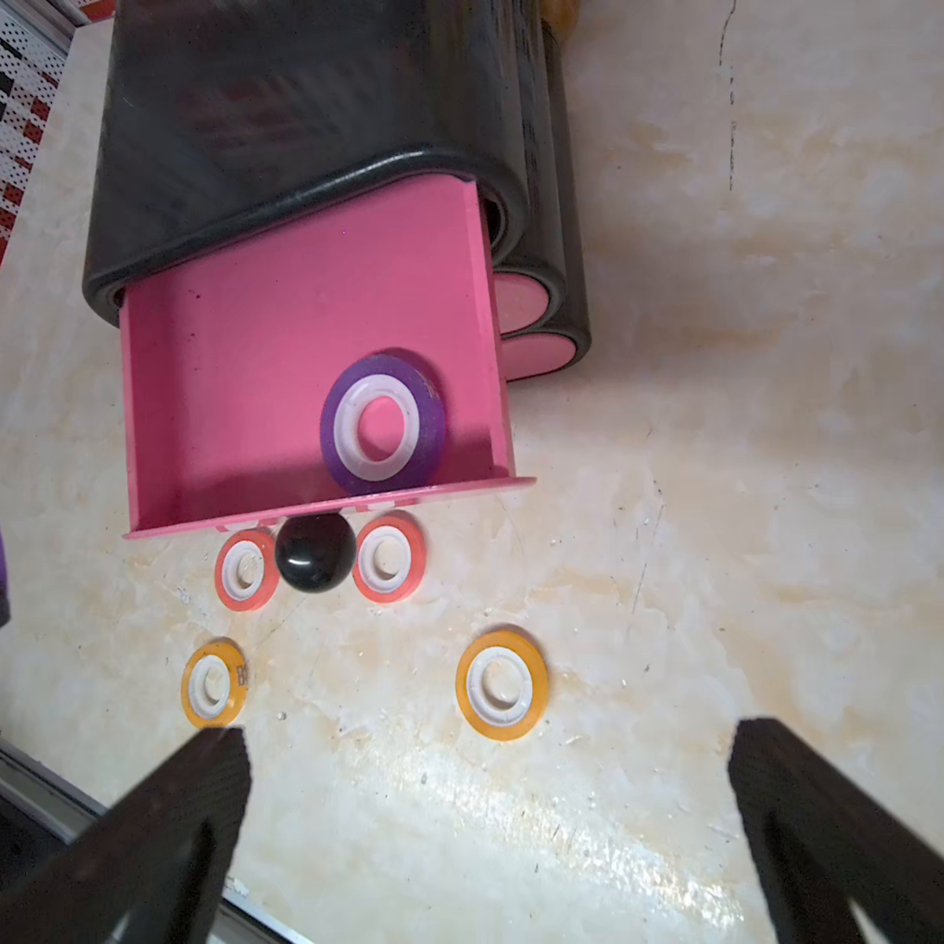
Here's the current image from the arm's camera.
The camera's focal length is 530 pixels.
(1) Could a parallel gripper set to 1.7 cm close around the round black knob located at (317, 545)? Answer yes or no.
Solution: No
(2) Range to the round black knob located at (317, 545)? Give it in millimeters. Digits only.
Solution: 202
